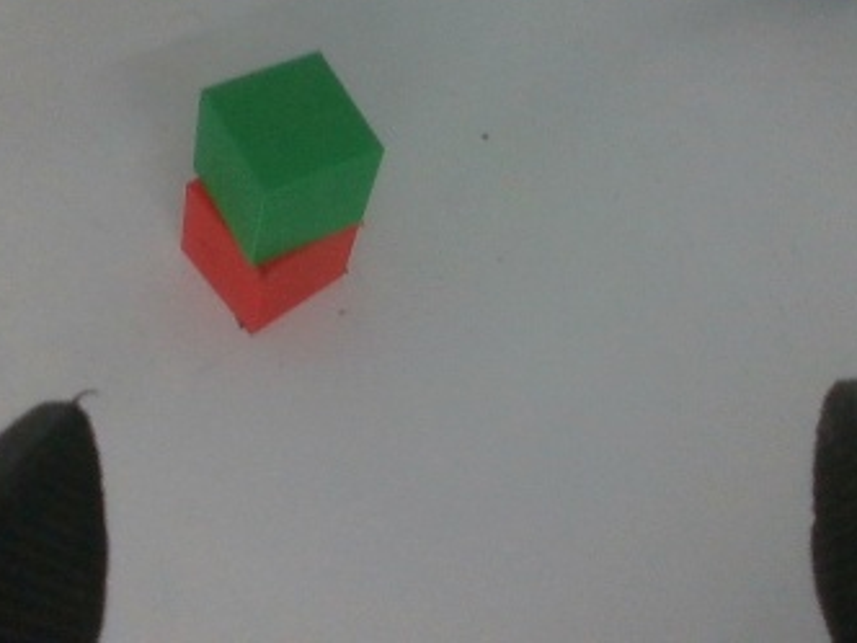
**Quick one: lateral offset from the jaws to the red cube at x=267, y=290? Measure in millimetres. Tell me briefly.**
Looks like 63 millimetres to the left.

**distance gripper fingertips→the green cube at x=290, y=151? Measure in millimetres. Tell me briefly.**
Roughly 300 millimetres.

